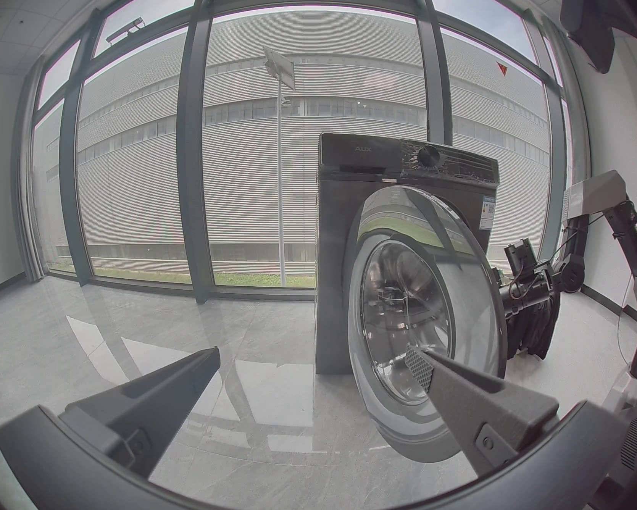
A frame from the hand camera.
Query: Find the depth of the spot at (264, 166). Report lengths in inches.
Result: Around 41.9 inches.
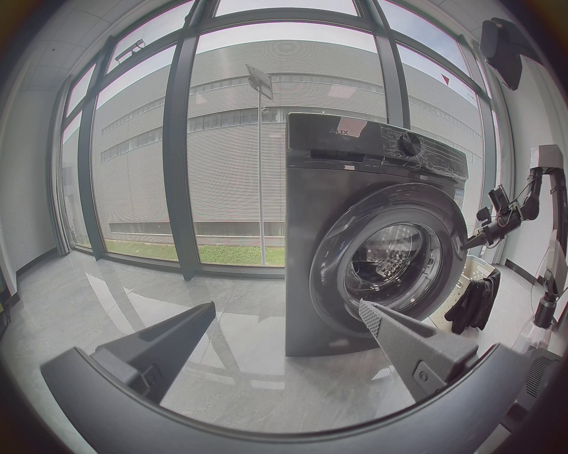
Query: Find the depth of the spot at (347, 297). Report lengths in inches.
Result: Around 15.5 inches.
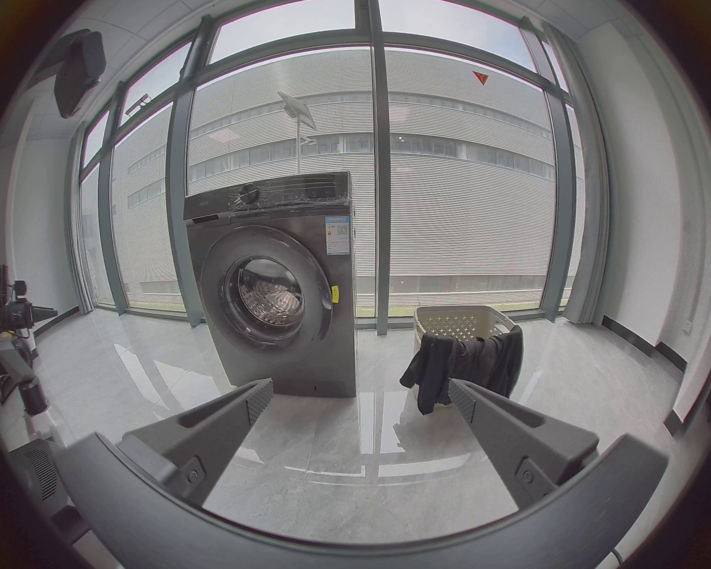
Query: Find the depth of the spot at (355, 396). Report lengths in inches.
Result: Around 28.3 inches.
